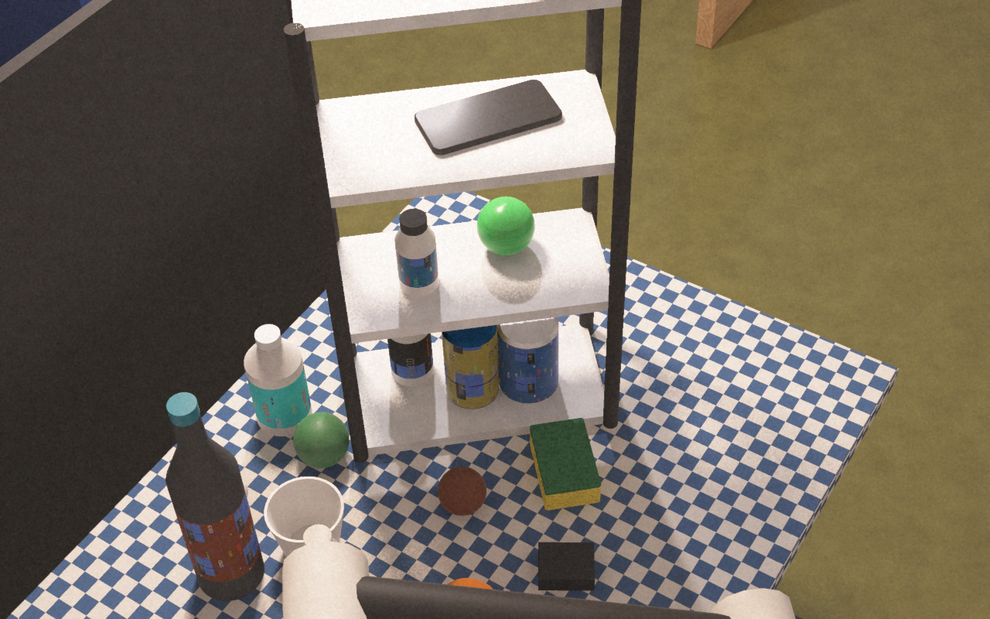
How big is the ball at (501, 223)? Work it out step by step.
Real size: about 6.5 cm
Edges: (479, 213), (531, 238)
Size in the image = sqrt((531 - 479)^2 + (238 - 213)^2) = 58 px
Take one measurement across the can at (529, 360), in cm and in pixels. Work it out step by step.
Real size: about 7.1 cm
Edges: (498, 360), (558, 360)
Size in the image = 558 - 498 = 60 px
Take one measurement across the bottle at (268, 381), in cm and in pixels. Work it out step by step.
Real size: about 6.6 cm
Edges: (249, 386), (304, 373)
Size in the image = sqrt((304 - 249)^2 + (386 - 373)^2) = 57 px
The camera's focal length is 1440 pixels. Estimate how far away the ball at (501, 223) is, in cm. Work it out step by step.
Distance = focal length * real size / size in the image = 1440 * 6.5 / 58 = 161.4 cm
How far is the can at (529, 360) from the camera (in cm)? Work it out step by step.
Distance = focal length * real size / size in the image = 1440 * 7.1 / 60 = 170.4 cm
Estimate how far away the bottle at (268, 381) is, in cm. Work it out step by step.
Distance = focal length * real size / size in the image = 1440 * 6.6 / 57 = 166.7 cm
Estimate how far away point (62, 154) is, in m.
1.713
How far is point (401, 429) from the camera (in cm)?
174.9
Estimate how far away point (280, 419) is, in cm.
174.1
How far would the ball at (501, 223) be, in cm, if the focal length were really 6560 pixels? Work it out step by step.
Distance = focal length * real size / size in the image = 6560 * 6.5 / 58 = 735.2 cm
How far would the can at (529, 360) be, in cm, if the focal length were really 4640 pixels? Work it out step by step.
Distance = focal length * real size / size in the image = 4640 * 7.1 / 60 = 549.1 cm
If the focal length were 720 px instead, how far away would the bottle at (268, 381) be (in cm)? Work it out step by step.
Distance = focal length * real size / size in the image = 720 * 6.6 / 57 = 83.4 cm
